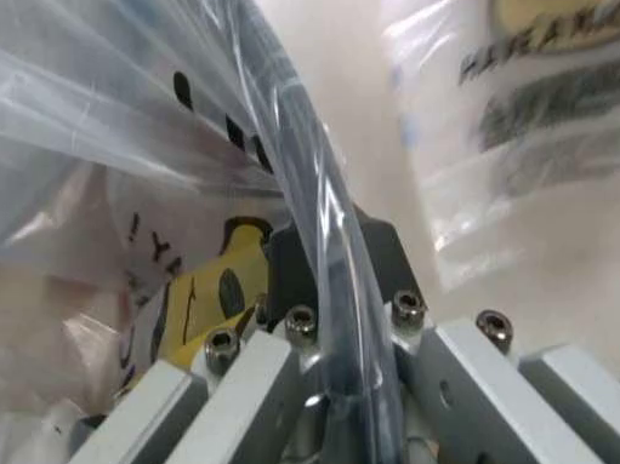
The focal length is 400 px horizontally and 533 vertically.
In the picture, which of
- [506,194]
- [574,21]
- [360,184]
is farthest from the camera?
[360,184]

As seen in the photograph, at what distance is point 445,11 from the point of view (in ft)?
1.083

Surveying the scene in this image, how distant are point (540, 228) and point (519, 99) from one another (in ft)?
0.332

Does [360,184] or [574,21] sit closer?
[574,21]

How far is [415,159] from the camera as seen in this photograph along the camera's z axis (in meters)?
0.372

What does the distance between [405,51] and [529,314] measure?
26.9 cm

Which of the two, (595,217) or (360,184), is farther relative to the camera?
(360,184)

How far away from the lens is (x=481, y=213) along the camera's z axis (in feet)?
1.265

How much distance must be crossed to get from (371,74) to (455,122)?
0.125m

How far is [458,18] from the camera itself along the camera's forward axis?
1.089 ft

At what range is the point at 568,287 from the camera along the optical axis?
41.4cm

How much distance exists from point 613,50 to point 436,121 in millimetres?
128

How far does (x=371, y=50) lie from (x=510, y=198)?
183 millimetres

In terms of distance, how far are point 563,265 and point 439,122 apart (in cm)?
17.0

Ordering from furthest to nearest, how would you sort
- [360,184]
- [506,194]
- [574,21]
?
[360,184], [506,194], [574,21]

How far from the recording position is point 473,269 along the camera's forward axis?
41.0 centimetres

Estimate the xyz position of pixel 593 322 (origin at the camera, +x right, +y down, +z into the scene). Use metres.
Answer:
(0.282, 0.068, 0.415)

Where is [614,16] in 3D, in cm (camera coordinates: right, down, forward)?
(21.9, -11.7, 29.5)

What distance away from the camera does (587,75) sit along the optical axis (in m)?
0.323

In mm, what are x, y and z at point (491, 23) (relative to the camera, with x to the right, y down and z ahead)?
(150, -130, 332)

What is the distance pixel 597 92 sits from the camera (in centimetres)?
32.4

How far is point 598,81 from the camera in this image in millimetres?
320
